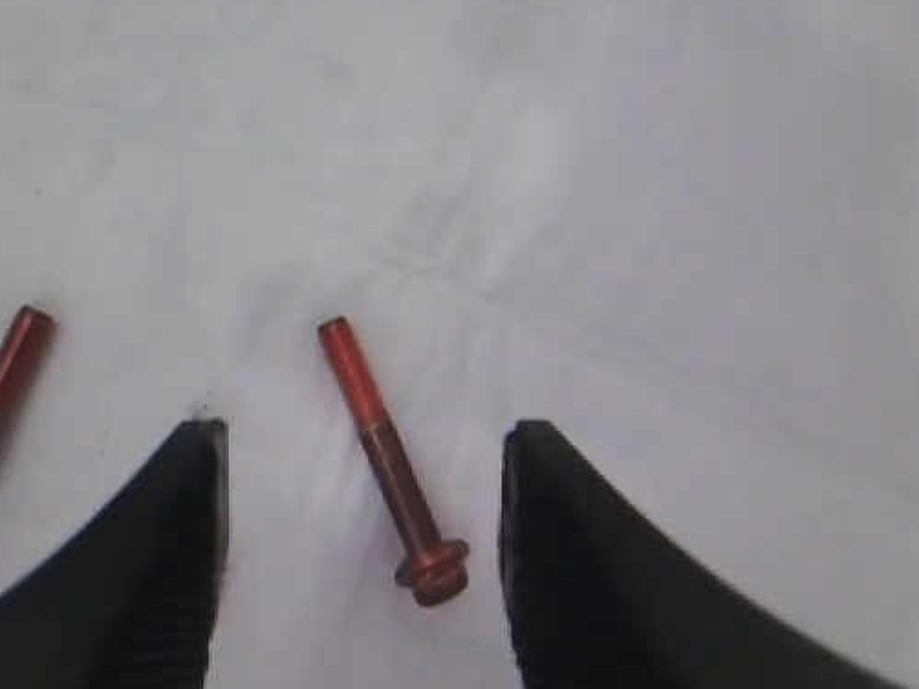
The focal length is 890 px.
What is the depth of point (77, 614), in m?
0.07
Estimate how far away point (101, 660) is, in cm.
6.1
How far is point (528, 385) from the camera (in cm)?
25.3
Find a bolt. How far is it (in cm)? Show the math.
Pixel: (400, 492)
Edge pixels: (365, 355), (444, 601)
Span in pixels = sqrt((444 - 365)^2 + (601 - 355)^2) = 258 px
Actual span: about 6.5 cm
Distance = focal length * actual span / span in pixels = 890 * 6.5 / 258 = 22.4 cm
